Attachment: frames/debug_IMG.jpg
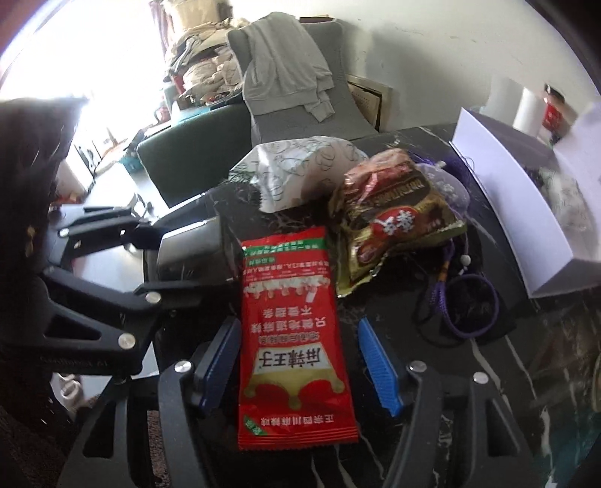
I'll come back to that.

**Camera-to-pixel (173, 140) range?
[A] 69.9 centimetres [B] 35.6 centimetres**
A

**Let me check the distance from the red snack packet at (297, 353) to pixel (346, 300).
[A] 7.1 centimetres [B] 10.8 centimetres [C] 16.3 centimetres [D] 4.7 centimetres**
D

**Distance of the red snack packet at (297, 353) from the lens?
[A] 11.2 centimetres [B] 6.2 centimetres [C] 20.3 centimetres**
A

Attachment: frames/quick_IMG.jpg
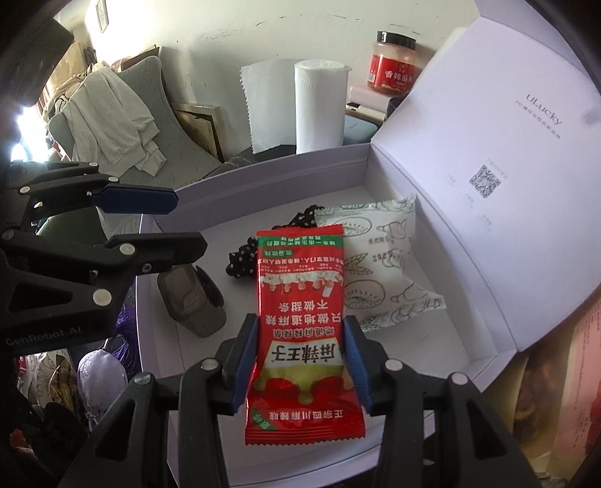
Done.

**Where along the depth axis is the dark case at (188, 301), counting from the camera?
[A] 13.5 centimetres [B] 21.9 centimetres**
A

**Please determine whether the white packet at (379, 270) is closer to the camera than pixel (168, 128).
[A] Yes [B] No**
A

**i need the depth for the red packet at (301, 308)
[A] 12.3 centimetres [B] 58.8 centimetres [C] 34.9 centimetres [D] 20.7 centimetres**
A

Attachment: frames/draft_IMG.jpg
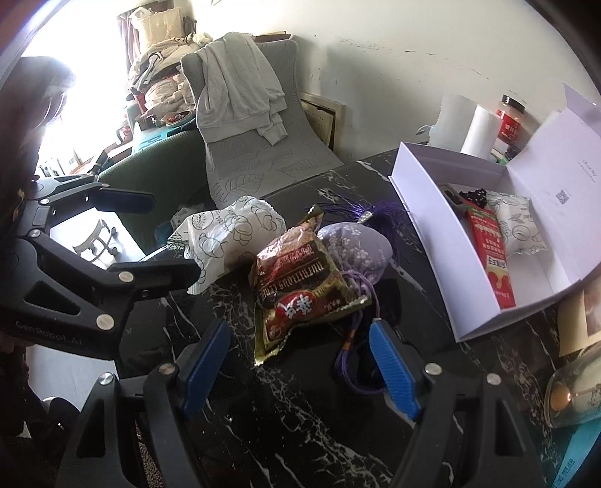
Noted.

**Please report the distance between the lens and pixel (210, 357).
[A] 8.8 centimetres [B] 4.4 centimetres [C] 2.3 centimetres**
A

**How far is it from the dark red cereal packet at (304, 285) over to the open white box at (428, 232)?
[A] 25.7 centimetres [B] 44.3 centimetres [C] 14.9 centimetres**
C

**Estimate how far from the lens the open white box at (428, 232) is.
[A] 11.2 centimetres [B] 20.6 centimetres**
B

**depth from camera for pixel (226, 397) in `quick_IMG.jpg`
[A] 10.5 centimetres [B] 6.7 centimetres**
B

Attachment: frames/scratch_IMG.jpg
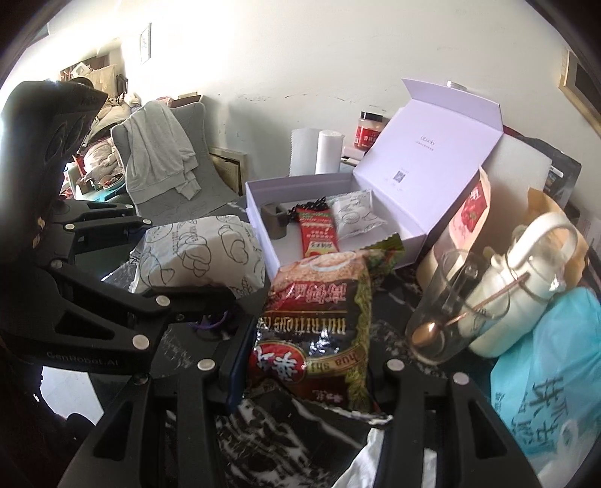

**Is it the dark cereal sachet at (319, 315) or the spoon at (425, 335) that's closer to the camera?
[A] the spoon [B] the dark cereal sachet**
B

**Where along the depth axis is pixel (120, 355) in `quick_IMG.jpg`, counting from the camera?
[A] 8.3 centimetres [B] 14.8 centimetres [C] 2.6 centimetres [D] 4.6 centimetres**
B

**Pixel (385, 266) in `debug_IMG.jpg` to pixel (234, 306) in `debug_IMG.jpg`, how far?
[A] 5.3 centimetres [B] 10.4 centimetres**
B

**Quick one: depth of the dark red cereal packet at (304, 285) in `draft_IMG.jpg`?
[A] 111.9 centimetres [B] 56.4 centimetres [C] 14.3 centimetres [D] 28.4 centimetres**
C

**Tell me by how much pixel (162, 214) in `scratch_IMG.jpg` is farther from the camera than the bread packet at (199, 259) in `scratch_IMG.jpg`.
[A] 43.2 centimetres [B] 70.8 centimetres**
B

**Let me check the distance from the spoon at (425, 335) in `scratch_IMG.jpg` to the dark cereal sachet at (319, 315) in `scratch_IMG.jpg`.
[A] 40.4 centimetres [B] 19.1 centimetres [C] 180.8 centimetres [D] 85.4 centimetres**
B

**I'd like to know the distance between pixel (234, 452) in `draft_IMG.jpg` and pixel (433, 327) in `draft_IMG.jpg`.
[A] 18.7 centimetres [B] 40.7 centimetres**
A

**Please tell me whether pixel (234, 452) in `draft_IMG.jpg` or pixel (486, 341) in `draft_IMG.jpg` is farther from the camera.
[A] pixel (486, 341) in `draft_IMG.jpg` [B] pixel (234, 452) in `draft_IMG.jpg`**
A

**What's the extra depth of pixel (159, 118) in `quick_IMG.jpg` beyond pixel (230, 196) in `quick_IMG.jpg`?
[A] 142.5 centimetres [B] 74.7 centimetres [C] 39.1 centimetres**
C

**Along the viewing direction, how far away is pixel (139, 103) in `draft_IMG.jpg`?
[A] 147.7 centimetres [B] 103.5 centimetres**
A

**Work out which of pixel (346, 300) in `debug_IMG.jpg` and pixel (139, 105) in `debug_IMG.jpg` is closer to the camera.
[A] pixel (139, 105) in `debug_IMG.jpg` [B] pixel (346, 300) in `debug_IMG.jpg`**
B

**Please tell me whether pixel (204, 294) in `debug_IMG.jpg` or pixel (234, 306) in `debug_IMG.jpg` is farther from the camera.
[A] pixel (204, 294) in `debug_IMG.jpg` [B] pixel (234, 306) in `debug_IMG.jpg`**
B

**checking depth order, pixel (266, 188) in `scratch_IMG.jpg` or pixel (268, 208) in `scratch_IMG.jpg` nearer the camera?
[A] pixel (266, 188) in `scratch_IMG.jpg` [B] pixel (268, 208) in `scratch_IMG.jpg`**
B

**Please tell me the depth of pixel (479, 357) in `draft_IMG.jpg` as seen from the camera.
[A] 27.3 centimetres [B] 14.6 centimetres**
B

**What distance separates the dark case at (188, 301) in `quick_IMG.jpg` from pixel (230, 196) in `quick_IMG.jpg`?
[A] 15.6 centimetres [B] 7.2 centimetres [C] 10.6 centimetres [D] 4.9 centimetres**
C

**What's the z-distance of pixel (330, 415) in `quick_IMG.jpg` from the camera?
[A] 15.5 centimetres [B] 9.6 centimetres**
B

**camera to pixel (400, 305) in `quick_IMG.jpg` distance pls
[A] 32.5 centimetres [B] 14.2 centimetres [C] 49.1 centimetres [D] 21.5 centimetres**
B

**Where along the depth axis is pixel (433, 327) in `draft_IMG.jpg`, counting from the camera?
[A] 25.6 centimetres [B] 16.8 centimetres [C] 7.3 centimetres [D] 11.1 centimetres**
B

